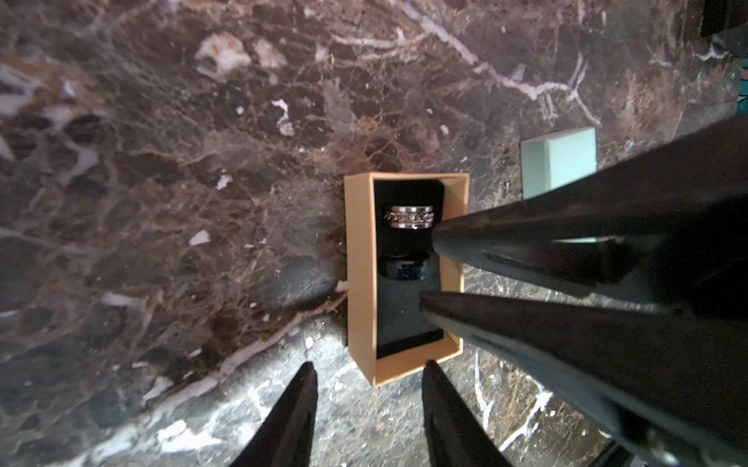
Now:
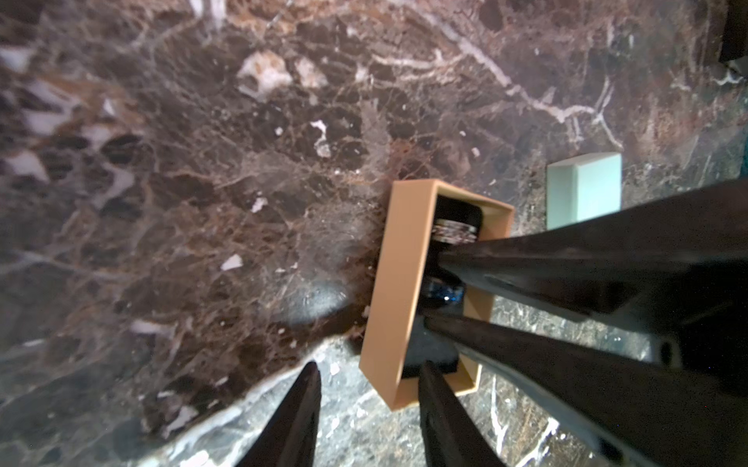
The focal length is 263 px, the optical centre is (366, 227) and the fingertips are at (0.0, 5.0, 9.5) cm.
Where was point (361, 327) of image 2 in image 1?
[334, 302]
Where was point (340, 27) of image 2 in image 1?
[297, 8]
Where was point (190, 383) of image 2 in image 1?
[164, 355]
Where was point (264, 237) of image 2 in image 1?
[231, 213]
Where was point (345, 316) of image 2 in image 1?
[318, 290]
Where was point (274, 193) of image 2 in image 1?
[239, 170]
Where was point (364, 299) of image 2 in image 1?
[337, 275]
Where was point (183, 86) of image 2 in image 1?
[141, 68]
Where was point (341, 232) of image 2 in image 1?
[308, 208]
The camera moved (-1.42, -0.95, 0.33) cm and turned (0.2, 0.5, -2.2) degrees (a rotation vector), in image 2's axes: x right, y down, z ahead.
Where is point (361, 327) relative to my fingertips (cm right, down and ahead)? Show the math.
Match in image 1: (334, 302)
Lens distortion: small
With the camera's turn undone = (334, 302) rotated by (-0.2, -0.5, 2.2) degrees = (329, 302)
Disparity in x = 329 - 361 = -32 px
Pixels from centre = 329 - 366 = -37 px
Depth = (focal length * move right - pixels from centre * move ahead) / disparity = (263 * (-1.42) - (-37) * 0.33) / (-32) = (-373.46 - (-12.21)) / (-32) = -361.25 / (-32) = 11.3 cm
Right of the camera ≈ -0.3 cm
Down from the camera ≈ 4.1 cm
From the fingertips = (right, down, depth) - fingertips = (-0.3, 4.1, 11.3) - (0.0, 5.0, 9.5) = (-0.3, -0.9, 1.8) cm
Between the fingers? no
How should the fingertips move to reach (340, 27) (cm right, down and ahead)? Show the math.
Match in image 1: (297, 8)
Lens distortion: small
With the camera's turn undone = (297, 8) rotated by (-0.2, -0.5, 2.2) degrees = (303, 7)
Disparity in x = 303 - 340 = -37 px
Pixels from centre = 303 - 366 = -63 px
Depth = (focal length * move right - pixels from centre * move ahead) / disparity = (263 * (-1.42) - (-63) * 0.33) / (-37) = (-373.46 - (-20.79)) / (-37) = -352.67 / (-37) = 9.5 cm
Right of the camera ≈ -1.0 cm
Down from the camera ≈ -6.8 cm
From the fingertips = (right, down, depth) - fingertips = (-1.0, -6.8, 9.5) - (0.0, 5.0, 9.5) = (-1.0, -11.8, 0.0) cm
Between the fingers? no
